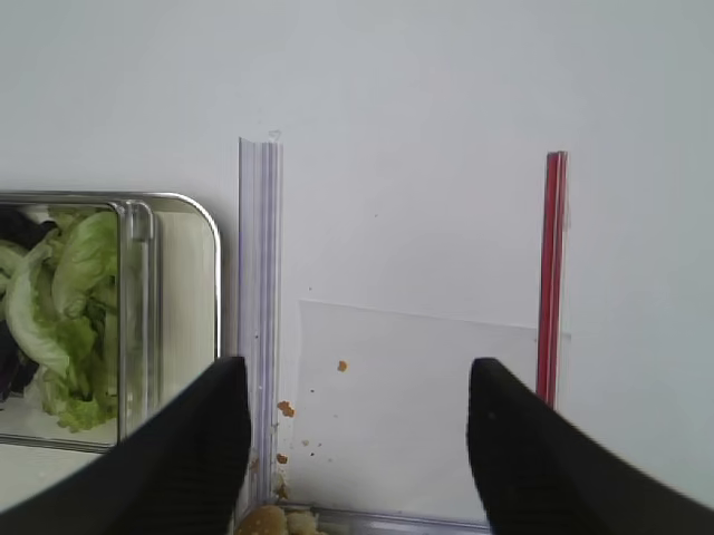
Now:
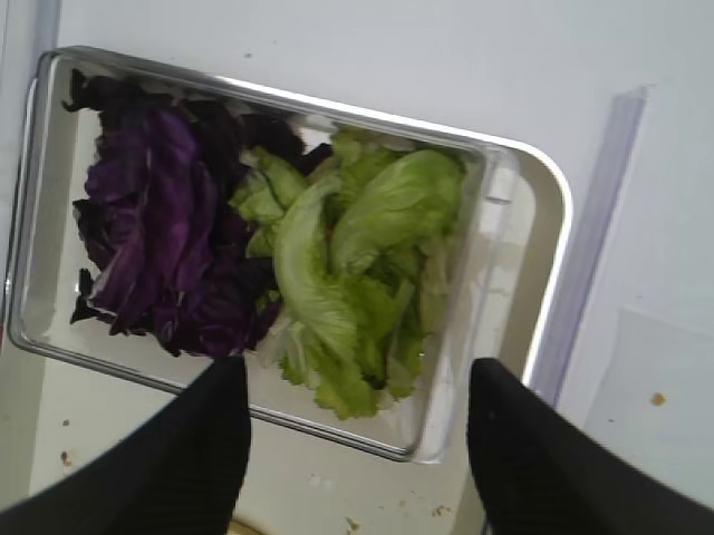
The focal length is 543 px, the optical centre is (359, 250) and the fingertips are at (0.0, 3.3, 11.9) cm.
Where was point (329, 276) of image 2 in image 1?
[50, 322]
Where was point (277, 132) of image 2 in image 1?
[10, 220]
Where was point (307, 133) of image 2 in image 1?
[36, 216]
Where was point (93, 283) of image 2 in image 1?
out of view
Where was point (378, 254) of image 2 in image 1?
[86, 297]
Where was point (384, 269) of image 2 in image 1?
[95, 308]
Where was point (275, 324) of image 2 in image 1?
[37, 371]
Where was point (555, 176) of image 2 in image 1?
[200, 210]
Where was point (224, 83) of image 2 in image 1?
out of view
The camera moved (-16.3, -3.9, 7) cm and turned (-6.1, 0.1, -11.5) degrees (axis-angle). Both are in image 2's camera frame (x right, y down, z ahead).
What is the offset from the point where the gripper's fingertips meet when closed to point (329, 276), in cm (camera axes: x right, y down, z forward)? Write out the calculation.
Same point in image 1: (50, 322)
Lens distortion: small
Without the rotation = (50, 322) rotated by (6.1, -0.1, 11.5) degrees = (47, 201)
Shift in x = 47 − 329 = -282 px
Pixels from centre = 47 − 359 = -312 px
Depth = (focal length × move right − pixels from centre × move ahead) ÷ shift = (543 × (-16.3) − (-312) × 7) ÷ (-282) = (-8850.9 − (-2184)) ÷ (-282) = -6666.9 ÷ (-282) = 23.6 cm
Right of the camera = (x − centre x) × depth ÷ focal length = (329 − 359) × 23.6 ÷ 543 = -1.3 cm
Down from the camera = (y − centre y) × depth ÷ focal length = (276 − 250) × 23.6 ÷ 543 = 1.1 cm
From the fingertips = (right, down, depth) − fingertips = (-1.3, 1.1, 23.6) − (0.0, 3.3, 11.9) = (-1.3, -2.2, 11.7) cm
Between the fingers? no
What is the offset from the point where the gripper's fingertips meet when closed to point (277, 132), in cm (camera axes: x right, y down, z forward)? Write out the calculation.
Same point in image 1: (10, 220)
Lens distortion: small
Without the rotation = (10, 220) rotated by (6.1, -0.1, 11.5) degrees = (21, 91)
Shift in x = 21 − 277 = -256 px
Pixels from centre = 21 − 359 = -338 px
Depth = (focal length × move right − pixels from centre × move ahead) ÷ shift = (543 × (-16.3) − (-338) × 7) ÷ (-256) = (-8850.9 − (-2366)) ÷ (-256) = -6484.9 ÷ (-256) = 25.3 cm
Right of the camera = (x − centre x) × depth ÷ focal length = (277 − 359) × 25.3 ÷ 543 = -3.8 cm
Down from the camera = (y − centre y) × depth ÷ focal length = (132 − 250) × 25.3 ÷ 543 = -5.5 cm
From the fingertips = (right, down, depth) − fingertips = (-3.8, -5.5, 25.3) − (0.0, 3.3, 11.9) = (-3.8, -8.8, 13.4) cm
Between the fingers? no
